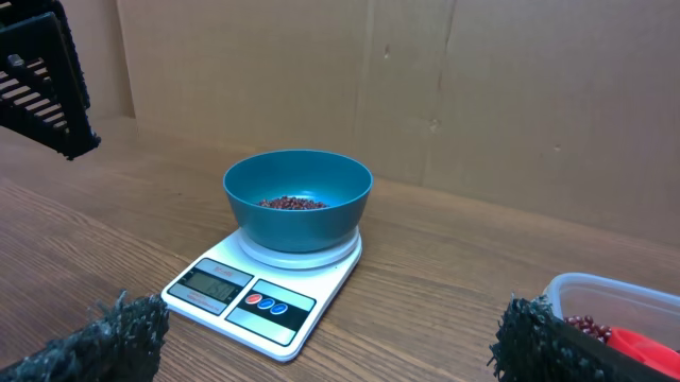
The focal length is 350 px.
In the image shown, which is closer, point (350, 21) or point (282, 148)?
point (350, 21)

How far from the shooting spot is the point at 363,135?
660mm

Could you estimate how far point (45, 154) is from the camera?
0.684m

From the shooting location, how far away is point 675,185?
47.5cm

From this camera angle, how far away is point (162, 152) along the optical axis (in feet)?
2.401

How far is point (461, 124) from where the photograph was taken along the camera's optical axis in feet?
1.885

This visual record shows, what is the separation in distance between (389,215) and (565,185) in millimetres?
282

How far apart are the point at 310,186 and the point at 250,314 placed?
0.202 meters

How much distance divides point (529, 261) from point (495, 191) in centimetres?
17.3

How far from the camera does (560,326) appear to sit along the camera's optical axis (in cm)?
7.6

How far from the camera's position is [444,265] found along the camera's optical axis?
42.3cm

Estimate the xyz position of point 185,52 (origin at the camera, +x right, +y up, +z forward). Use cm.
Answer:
(-34.9, 31.5, 78.7)

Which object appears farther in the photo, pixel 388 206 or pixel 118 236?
pixel 388 206

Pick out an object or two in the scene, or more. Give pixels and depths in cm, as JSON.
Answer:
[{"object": "cardboard wall", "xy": [479, 96], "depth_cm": 54.8}, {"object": "bowl", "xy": [298, 191], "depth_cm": 47.1}]

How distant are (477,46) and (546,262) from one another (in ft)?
1.085

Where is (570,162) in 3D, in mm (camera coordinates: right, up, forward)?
(356, 41, 522)

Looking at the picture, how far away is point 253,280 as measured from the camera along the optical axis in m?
0.350

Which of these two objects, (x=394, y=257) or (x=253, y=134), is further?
(x=253, y=134)
